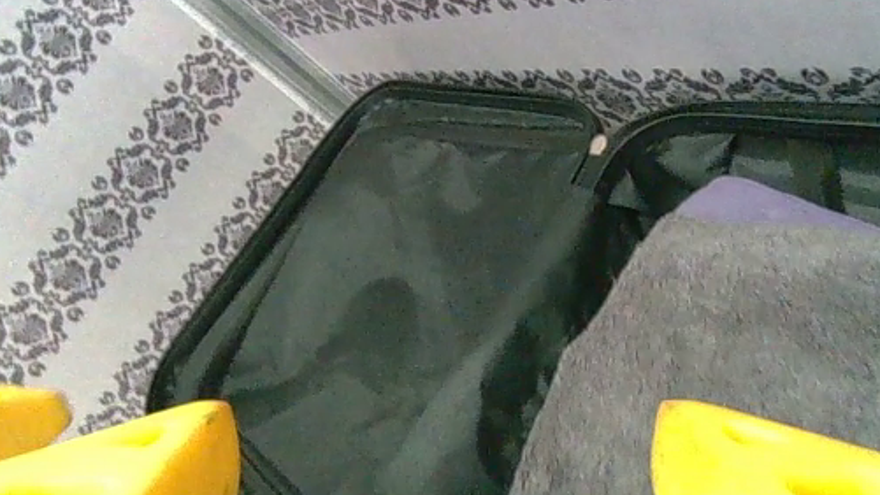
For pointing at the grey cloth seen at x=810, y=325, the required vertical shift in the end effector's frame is down.
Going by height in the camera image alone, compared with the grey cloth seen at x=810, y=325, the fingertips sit lower.
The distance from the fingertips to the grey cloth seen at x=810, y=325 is 21.5 cm.
